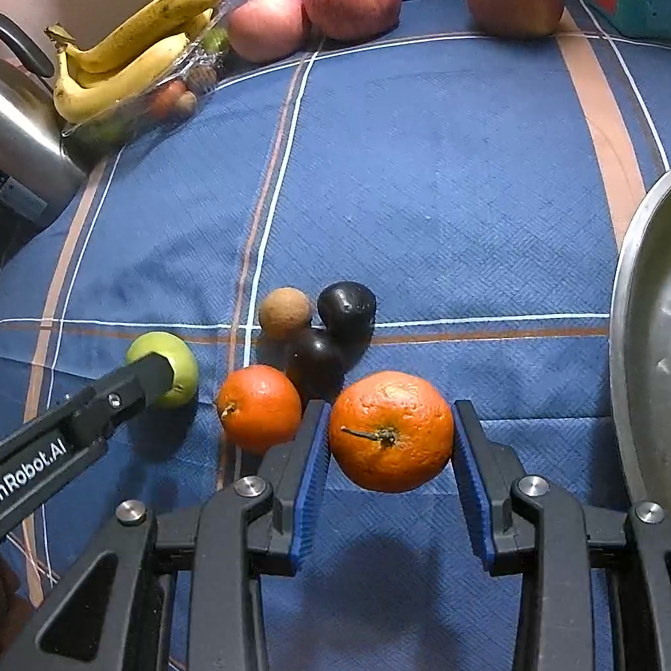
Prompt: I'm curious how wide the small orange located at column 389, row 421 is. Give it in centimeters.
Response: Approx. 3 cm.

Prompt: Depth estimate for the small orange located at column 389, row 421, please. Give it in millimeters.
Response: Approx. 103 mm.

